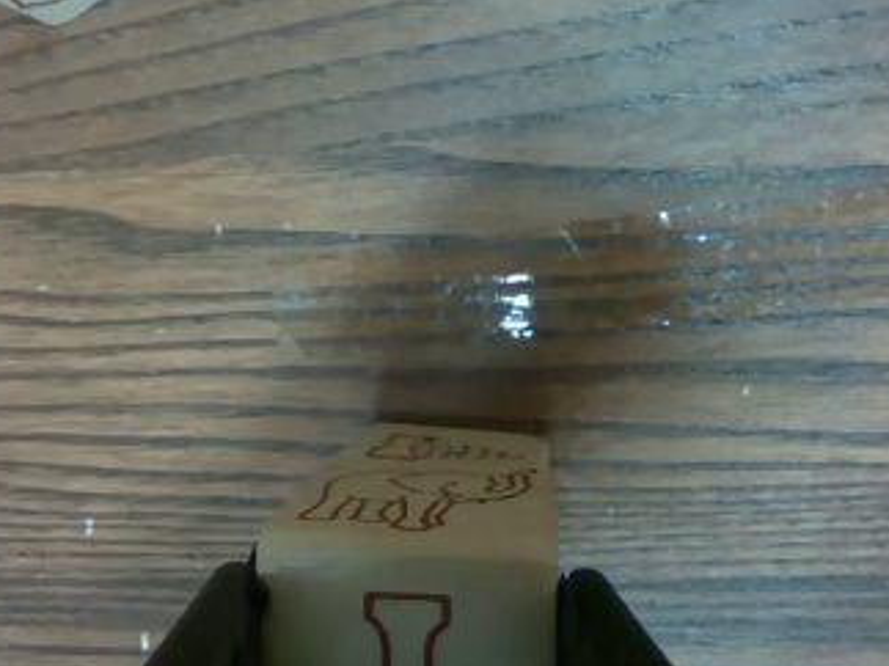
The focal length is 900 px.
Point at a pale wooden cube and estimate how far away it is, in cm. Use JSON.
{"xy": [408, 551], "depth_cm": 8.4}
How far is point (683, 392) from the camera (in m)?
0.14
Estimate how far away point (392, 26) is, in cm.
14.8
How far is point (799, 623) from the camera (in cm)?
14.2
